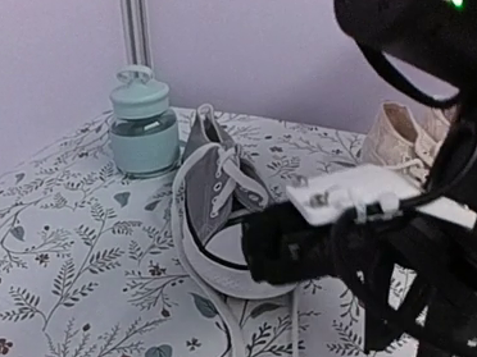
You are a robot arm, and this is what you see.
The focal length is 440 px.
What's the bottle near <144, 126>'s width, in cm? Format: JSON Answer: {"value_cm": 7.4}
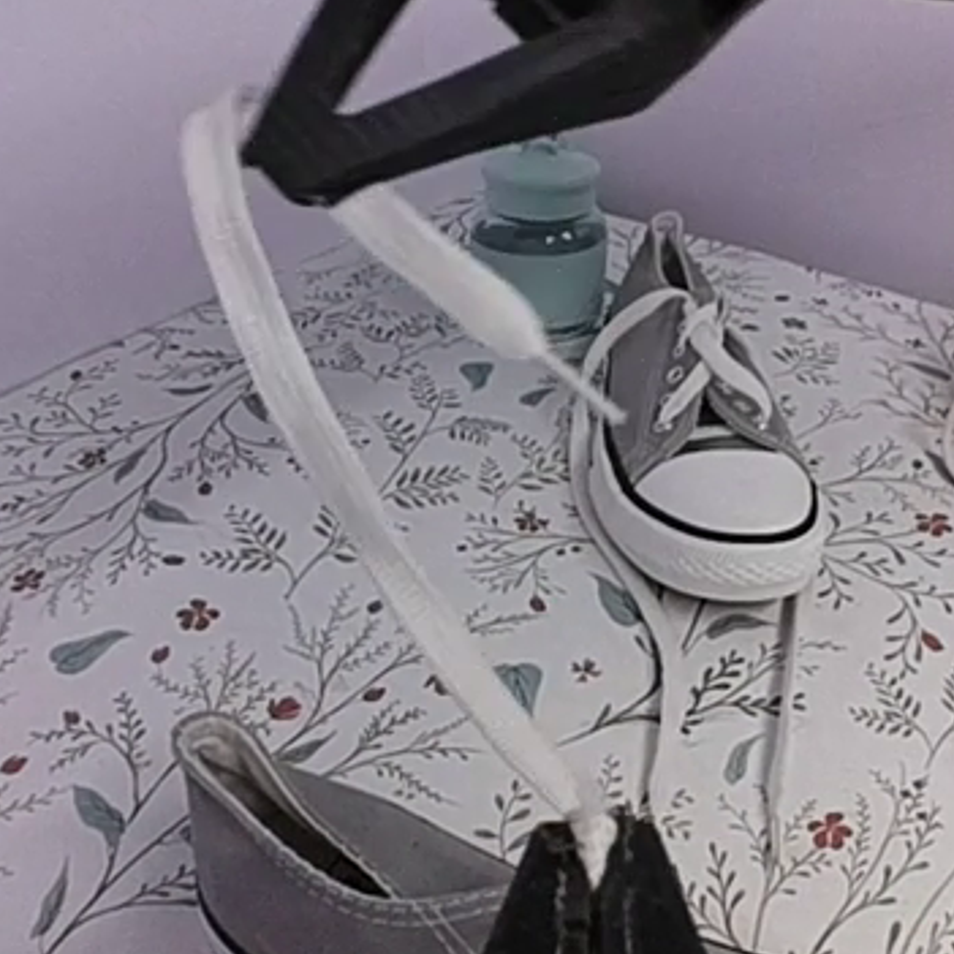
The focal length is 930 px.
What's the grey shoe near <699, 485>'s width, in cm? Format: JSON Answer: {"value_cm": 8.9}
